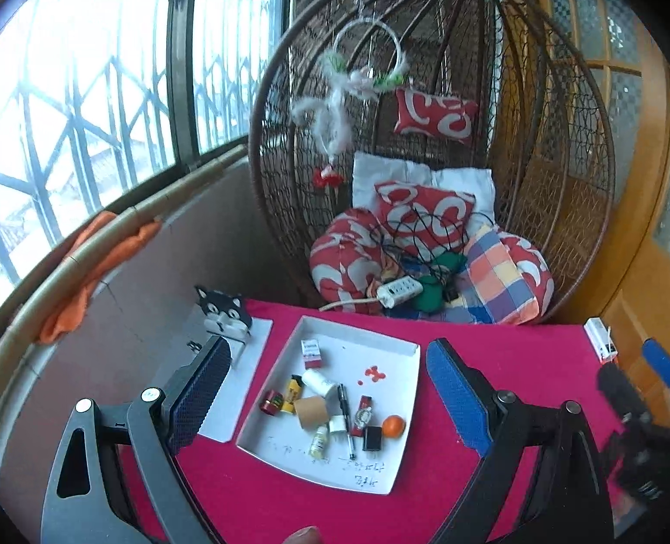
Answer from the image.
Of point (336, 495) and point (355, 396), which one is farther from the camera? point (355, 396)
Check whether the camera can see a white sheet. Yes
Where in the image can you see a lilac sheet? Not in view
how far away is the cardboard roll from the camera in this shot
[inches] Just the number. 14.9
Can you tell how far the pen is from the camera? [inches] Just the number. 16.2
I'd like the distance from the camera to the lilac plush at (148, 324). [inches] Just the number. Not in the image
